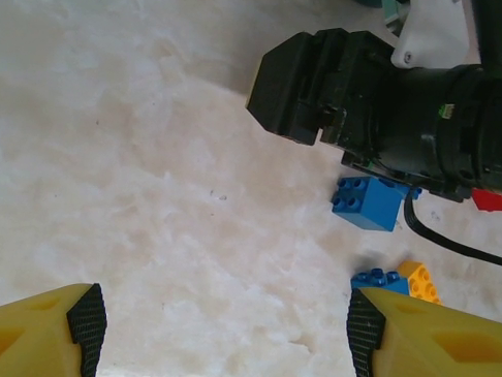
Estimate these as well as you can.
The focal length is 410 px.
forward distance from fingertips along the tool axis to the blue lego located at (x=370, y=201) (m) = 0.20
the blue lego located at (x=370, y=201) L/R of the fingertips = right
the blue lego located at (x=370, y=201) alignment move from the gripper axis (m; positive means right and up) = [0.11, -0.10]
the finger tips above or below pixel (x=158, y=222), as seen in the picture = below
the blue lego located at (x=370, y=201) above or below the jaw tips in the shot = above
